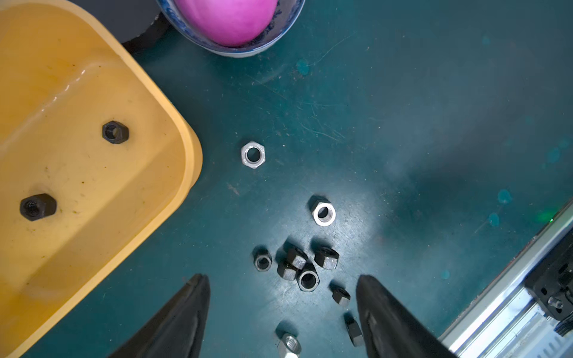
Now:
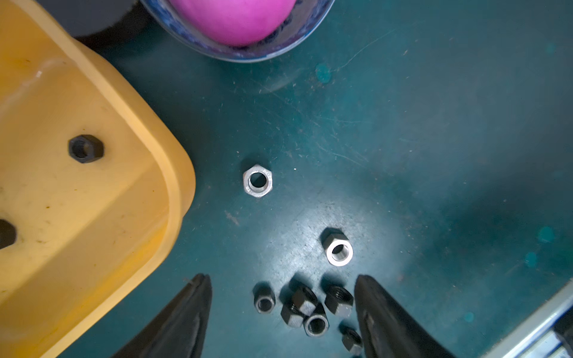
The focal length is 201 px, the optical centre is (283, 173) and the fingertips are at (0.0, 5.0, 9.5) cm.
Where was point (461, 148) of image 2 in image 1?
[421, 125]
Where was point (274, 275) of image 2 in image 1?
[270, 239]
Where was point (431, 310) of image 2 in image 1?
[411, 269]
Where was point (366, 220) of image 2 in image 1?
[346, 188]
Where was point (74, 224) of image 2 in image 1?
[103, 196]
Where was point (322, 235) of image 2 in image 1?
[309, 202]
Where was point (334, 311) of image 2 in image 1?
[322, 264]
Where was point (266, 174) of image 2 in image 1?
[259, 148]
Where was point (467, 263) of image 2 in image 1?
[438, 224]
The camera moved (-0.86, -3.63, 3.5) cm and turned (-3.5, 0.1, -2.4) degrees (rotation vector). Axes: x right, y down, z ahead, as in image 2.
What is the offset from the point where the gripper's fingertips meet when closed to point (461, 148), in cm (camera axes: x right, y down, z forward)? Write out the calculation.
Same point in image 1: (421, 125)
Lens distortion: small
With the camera's turn undone = (421, 125) rotated by (3.5, -0.1, 2.4) degrees = (425, 118)
Shift in x = 425 - 461 = -36 px
Pixels from centre = 425 - 283 = 142 px
Depth = (focal length × move right - pixels from centre × move ahead) / shift = (201 × (-0.86) - 142 × 3.5) / (-36) = (-172.86 - 497) / (-36) = -669.86 / (-36) = 18.6 cm
Right of the camera ≈ 16.6 cm
Down from the camera ≈ -2.2 cm
From the fingertips = (right, down, depth) - fingertips = (16.6, -2.2, 18.6) - (0.0, 5.0, 9.5) = (16.6, -7.2, 9.1) cm
Would closing now pinch that exact spot? no
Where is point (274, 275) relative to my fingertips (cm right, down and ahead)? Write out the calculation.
Same point in image 1: (270, 239)
Lens distortion: small
With the camera's turn undone = (270, 239) rotated by (3.5, -0.1, 2.4) degrees = (267, 225)
Shift in y = 225 - 275 = -50 px
Pixels from centre = 225 - 173 = 52 px
Depth = (focal length × move down - pixels from centre × move ahead) / shift = (201 × (-3.63) - 52 × 3.5) / (-50) = (-729.63 - 182) / (-50) = -911.63 / (-50) = 18.2 cm
Right of the camera ≈ -0.8 cm
Down from the camera ≈ 8.7 cm
From the fingertips = (right, down, depth) - fingertips = (-0.8, 8.7, 18.2) - (0.0, 5.0, 9.5) = (-0.8, 3.7, 8.7) cm
Would closing now pinch that exact spot? no
